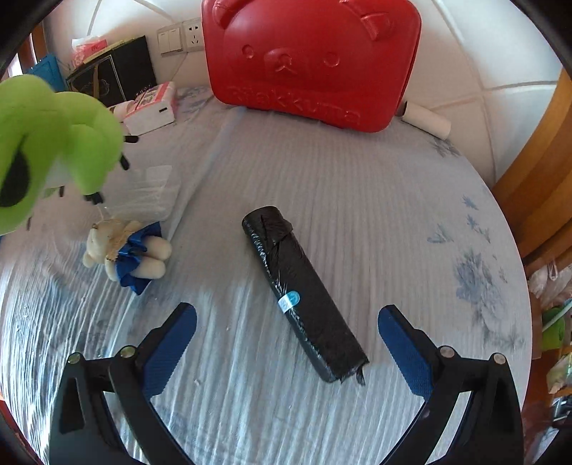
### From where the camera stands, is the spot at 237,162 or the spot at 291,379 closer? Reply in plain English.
The spot at 237,162 and the spot at 291,379 differ in depth, and the closer of them is the spot at 291,379.

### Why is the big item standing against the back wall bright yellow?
It's actually red, not yellow.

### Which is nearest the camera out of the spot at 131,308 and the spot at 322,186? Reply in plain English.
Comparing the spot at 131,308 and the spot at 322,186, the smaller distance from the camera belongs to the spot at 131,308.

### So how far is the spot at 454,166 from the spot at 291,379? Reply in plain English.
distance from the spot at 454,166 to the spot at 291,379 is roughly 15.8 inches

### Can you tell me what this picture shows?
A gripper's two dark fingers reach over a pale, wood-grained surface with a dark, shiny, elongated object in the middle, a large red item at the back and some toy-like things on the left.

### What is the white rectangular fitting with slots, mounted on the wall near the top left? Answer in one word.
Outlet

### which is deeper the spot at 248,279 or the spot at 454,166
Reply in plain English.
Of the spot at 248,279 and the spot at 454,166, the one farther from the camera is the spot at 454,166.

